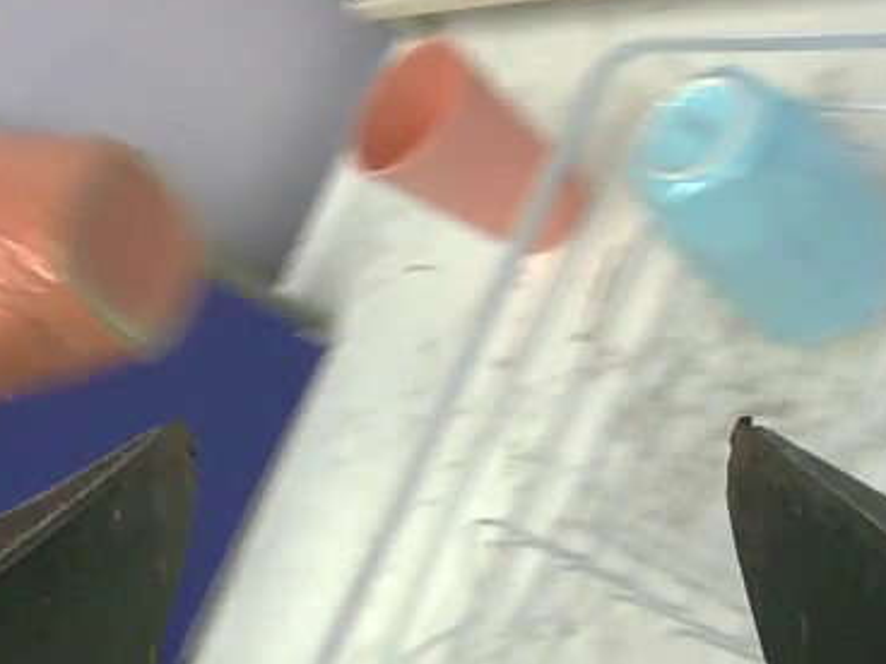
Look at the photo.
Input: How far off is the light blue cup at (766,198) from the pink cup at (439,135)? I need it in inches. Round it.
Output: Straight-line distance, the pink cup at (439,135) to the light blue cup at (766,198): 8 in.
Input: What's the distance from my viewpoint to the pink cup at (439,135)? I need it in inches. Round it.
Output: The camera depth at the pink cup at (439,135) is 19 in.
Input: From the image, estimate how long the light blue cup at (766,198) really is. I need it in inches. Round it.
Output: The estimated length of the light blue cup at (766,198) is 5 in.
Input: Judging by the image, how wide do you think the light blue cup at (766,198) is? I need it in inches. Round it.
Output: For the light blue cup at (766,198), the width is 3 in.
